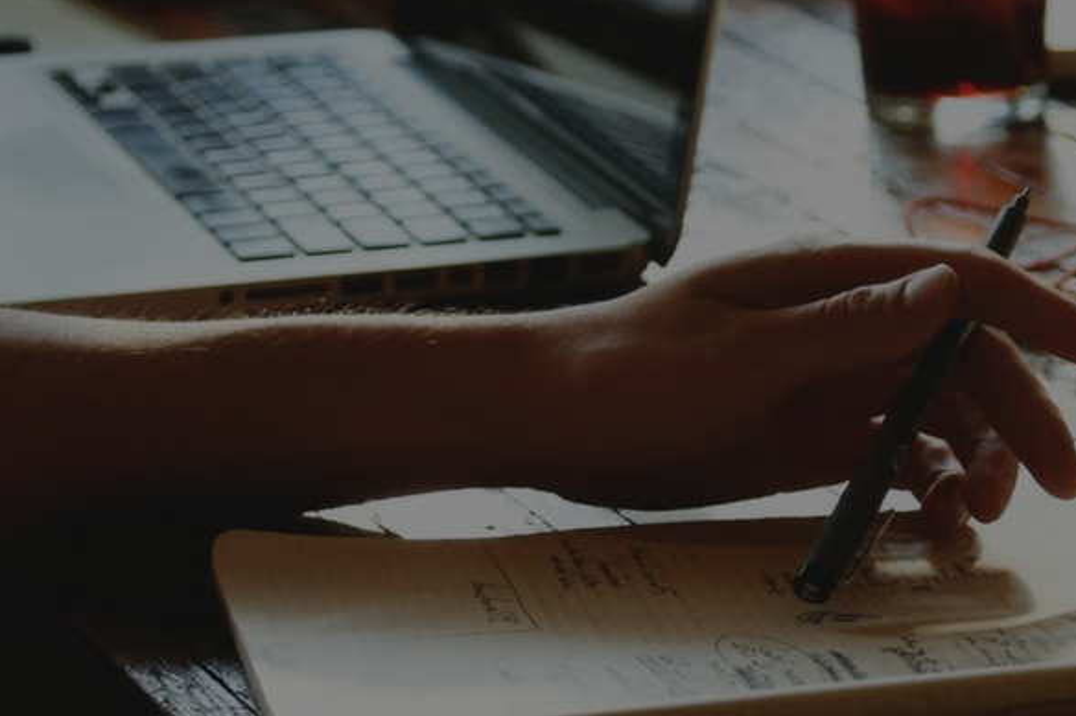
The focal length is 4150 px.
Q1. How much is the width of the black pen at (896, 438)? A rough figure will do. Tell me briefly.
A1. Maybe 9 mm.

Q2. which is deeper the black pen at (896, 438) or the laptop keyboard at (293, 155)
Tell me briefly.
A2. The laptop keyboard is further away.

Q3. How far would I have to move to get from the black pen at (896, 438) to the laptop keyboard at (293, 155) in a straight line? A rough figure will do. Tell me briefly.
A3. About 381 mm, straight-line.

